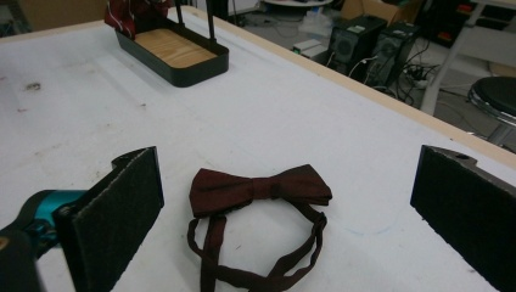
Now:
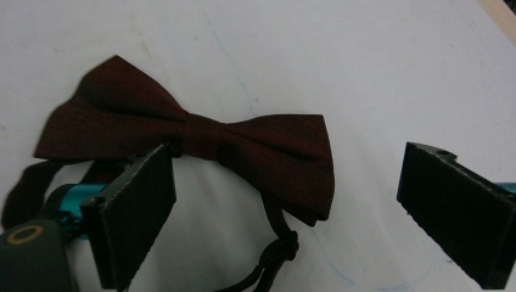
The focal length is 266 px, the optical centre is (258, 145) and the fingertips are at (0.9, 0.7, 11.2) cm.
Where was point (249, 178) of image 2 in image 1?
[289, 196]
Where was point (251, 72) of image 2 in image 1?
[265, 158]
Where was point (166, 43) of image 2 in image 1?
[218, 157]
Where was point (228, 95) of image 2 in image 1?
[259, 171]
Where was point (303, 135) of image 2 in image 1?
[304, 173]
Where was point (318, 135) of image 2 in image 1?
[311, 172]
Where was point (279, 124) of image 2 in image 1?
[291, 172]
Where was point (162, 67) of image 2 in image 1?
[221, 168]
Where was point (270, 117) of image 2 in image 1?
[286, 171]
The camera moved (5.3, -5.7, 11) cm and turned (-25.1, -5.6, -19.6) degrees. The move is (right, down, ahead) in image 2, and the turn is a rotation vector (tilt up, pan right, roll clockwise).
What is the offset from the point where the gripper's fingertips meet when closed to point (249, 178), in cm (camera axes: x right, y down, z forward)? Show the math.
In image 1: (289, 196)
Lens distortion: small
Corrected for the turn = (289, 196) rotated by (25.1, 5.6, 19.6) degrees = (317, 92)
Parallax in y = 92 − 178 = -86 px
Pixels from centre = 92 − 145 = -53 px
Depth = (focal length × move down − pixels from centre × move ahead) / parallax = (266 × (-5.7) − (-53) × 11) / (-86) = (-1516.2 − (-583)) / (-86) = -933.2 / (-86) = 10.9 cm
Right of the camera = (x − centre x) × depth / focal length = (249 − 258) × 10.9 / 266 = -0.4 cm
Down from the camera = (y − centre y) × depth / focal length = (178 − 145) × 10.9 / 266 = 1.4 cm
Offset = (right, down, depth) − fingertips = (-0.4, 1.4, 10.9) − (0.9, 0.7, 11.2) = (-1.3, 0.7, -0.3) cm
Would closing now pinch that exact spot? yes
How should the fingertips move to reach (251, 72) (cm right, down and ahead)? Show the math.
In image 1: (265, 158)
Lens distortion: small
Corrected for the turn = (265, 158) rotated by (25.1, 5.6, 19.6) degrees = (309, 45)
Parallax in x = 309 − 251 = 58 px
Pixels from centre = 309 − 258 = 51 px
Depth = (focal length × move right − pixels from centre × move ahead) / parallax = (266 × 5.3 − 51 × 11) / 58 = (1409.8 − 561) / 58 = 848.8 / 58 = 14.6 cm
Right of the camera = (x − centre x) × depth / focal length = (251 − 258) × 14.6 / 266 = -0.4 cm
Down from the camera = (y − centre y) × depth / focal length = (72 − 145) × 14.6 / 266 = -4.0 cm
Offset = (right, down, depth) − fingertips = (-0.4, -4.0, 14.6) − (0.9, 0.7, 11.2) = (-1.3, -4.7, 3.4) cm
Would closing now pinch that exact spot? no
